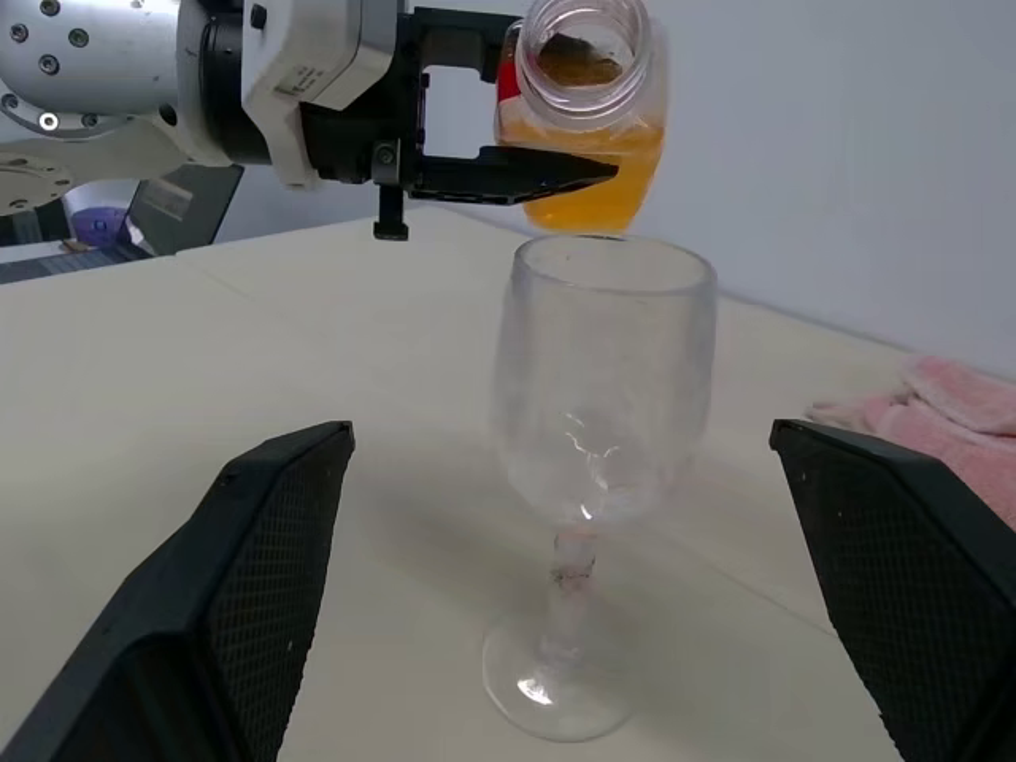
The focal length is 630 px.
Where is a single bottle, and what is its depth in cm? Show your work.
Position in the image: (584, 113)
Endpoints: (497, 116), (664, 116)
Size in pixels = 664 - 497 = 167 px
Actual size ~ 5.2 cm
Distance = focal length * actual size / size in pixels = 630 * 5.2 / 167 = 19.6 cm
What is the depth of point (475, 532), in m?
0.318
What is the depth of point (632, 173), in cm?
20.7
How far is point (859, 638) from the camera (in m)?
0.078
